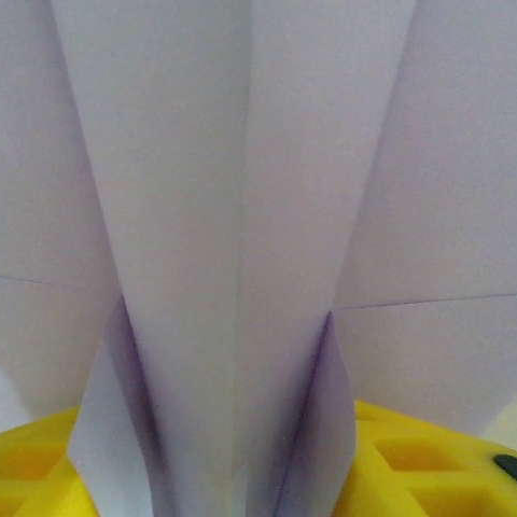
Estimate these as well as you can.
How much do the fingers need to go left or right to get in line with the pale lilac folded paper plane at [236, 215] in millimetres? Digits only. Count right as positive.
+2

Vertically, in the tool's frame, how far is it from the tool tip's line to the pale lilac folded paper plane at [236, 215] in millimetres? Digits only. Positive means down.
-49

